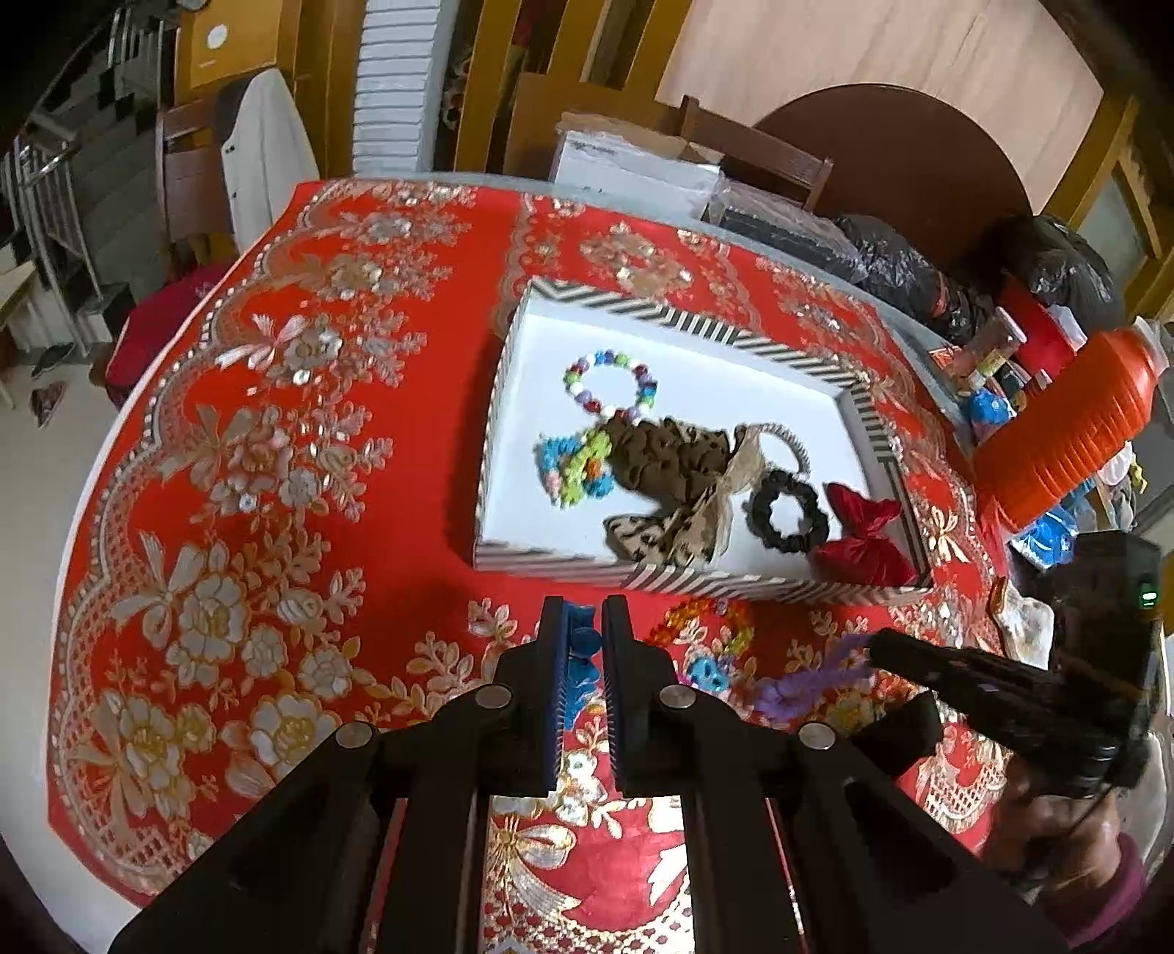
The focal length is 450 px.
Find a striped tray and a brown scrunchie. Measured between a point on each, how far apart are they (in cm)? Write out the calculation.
Striped tray: at (491, 551), depth ≈ 20.6 cm
Brown scrunchie: at (670, 461), depth ≈ 27.1 cm
Gap in the image plane ≈ 10.5 cm
Depth gap = 27.1 - 20.6 = 6.5 cm
Total distance = √(gap in the image plane² + depth gap²) = √(10.5² + 6.5²) = 12.3 cm
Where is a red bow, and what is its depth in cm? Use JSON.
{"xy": [866, 558], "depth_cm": 27.9}
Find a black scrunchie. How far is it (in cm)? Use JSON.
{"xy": [776, 481], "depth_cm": 30.1}
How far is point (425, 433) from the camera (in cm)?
26.5
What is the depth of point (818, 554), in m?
0.283
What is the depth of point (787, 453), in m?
0.337
